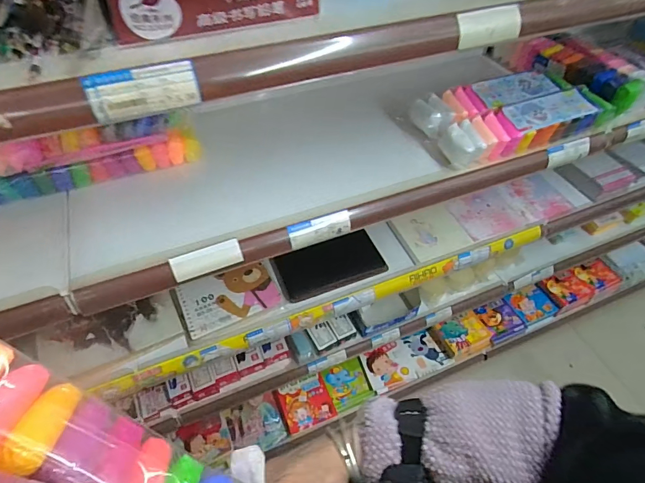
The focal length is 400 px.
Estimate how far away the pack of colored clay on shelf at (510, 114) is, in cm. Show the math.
Edge pixels: (425, 136), (594, 94)
Actual size ≈ 29.7 cm
Size in pixels = √((594 − 425)² + (136 − 94)²) = 174 px
Distance = focal length × actual size / size in pixels = 400 × 29.7 / 174 = 68.3 cm
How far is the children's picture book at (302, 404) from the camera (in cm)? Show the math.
Edge pixels: (281, 413), (329, 394)
Actual size ≈ 14.8 cm
Size in pixels = √((329 − 281)² + (413 − 394)²) = 52 px
Distance = focal length × actual size / size in pixels = 400 × 14.8 / 52 = 113.8 cm
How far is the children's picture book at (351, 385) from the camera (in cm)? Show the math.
Edge pixels: (338, 364), (356, 406)
Actual size ≈ 13.8 cm
Size in pixels = √((356 − 338)² + (406 − 364)²) = 46 px
Distance = focal length × actual size / size in pixels = 400 × 13.8 / 46 = 120.0 cm
